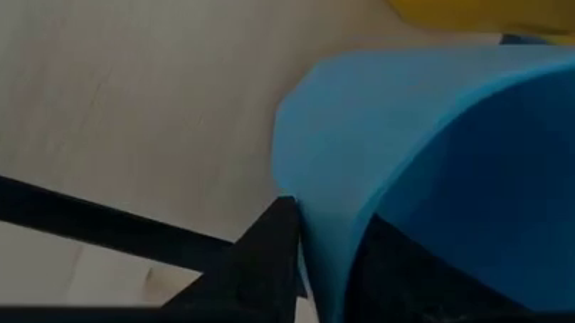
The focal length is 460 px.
Prompt: If you read the photo like a line of Hebrew text, does the blue mug at (x=531, y=178) come before or after the middle?
Response: before

Prompt: The blue mug at (x=531, y=178) never gets reached by a sideways scan starting at the image centre if the scan goes which way, left or right?
Response: left

